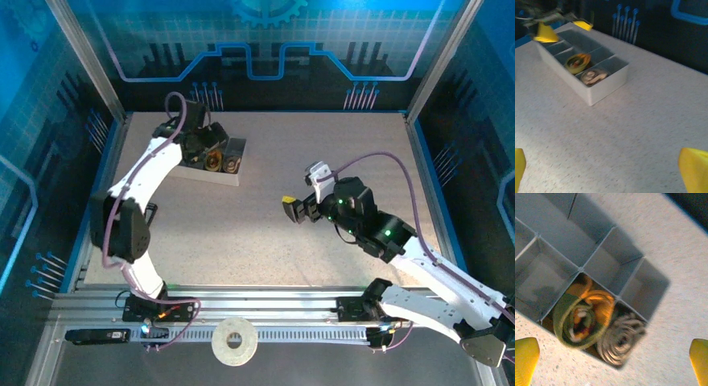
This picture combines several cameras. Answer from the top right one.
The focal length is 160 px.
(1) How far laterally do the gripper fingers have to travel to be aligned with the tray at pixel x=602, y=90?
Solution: Close to 0.7 cm right.
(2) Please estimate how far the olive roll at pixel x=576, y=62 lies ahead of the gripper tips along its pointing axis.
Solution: Looks like 37.5 cm.
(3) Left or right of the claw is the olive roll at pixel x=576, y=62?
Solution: I'd say left.
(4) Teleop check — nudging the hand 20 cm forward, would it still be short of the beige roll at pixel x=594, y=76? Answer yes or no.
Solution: Yes.
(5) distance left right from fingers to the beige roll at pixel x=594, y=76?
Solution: It's 1.7 cm left.
